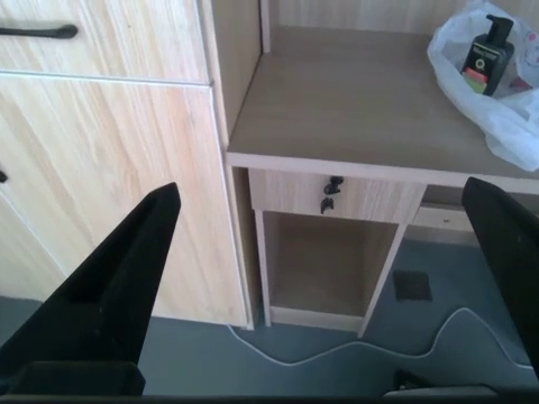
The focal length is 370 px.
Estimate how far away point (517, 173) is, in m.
0.542
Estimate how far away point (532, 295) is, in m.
0.093
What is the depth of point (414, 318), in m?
1.085
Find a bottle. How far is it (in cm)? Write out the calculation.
Location: (491, 49)
Opposite edges: (472, 45), (507, 62)
Apparent size = √((507 − 472)² + (62 − 45)²) = 39 px
Real size ≈ 6.4 cm
Distance = focal length × real size ÷ apparent size = 370 × 6.4 ÷ 39 = 60.7 cm
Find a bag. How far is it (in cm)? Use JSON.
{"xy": [528, 118], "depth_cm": 51.8}
